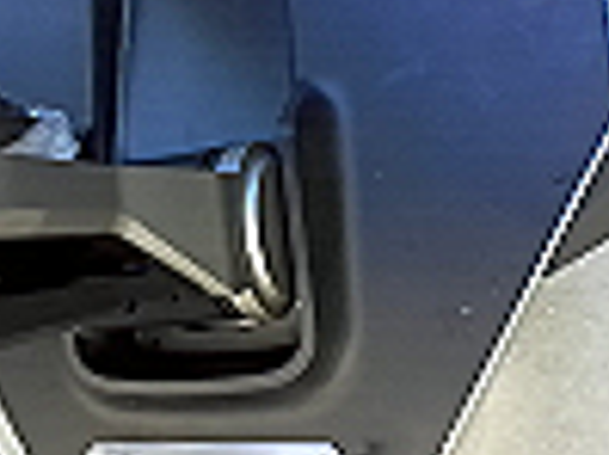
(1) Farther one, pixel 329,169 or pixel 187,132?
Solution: pixel 187,132
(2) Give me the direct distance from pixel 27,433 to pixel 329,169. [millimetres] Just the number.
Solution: 360
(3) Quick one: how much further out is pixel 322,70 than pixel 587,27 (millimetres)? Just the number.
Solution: 54
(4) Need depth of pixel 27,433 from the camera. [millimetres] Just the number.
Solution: 503
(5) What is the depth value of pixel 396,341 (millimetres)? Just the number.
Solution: 378
